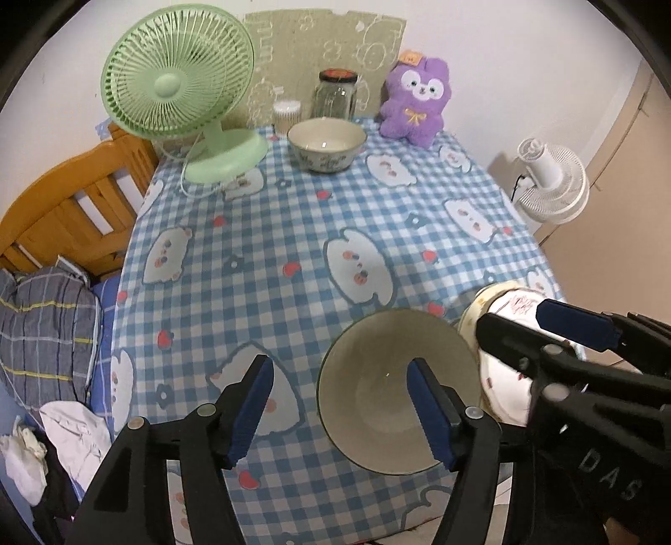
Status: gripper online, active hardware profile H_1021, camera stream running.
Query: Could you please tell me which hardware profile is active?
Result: H_1021
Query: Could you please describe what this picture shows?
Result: A black gripper reaches over a table with a blue checkered cover, which holds bowls, plates, a green fan, a glass jar and a purple plush toy, with another fan and a wooden-framed seat or bed nearby.
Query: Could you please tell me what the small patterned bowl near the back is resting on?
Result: The checkered tablecloth
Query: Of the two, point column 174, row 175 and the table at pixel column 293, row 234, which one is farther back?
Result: point column 174, row 175
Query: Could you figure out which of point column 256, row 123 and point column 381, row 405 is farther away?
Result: point column 256, row 123
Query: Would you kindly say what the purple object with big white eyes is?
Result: A plush toy
